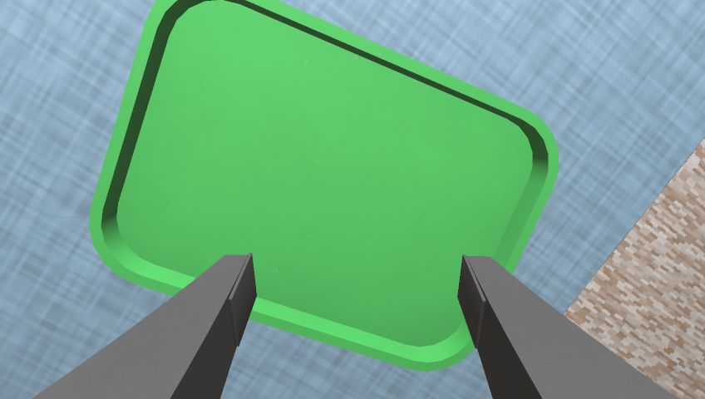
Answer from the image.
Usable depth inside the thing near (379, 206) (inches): 0.8
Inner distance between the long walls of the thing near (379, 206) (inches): 7.0
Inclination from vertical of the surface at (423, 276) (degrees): 90
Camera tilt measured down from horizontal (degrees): 77
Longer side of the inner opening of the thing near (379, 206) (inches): 10.0
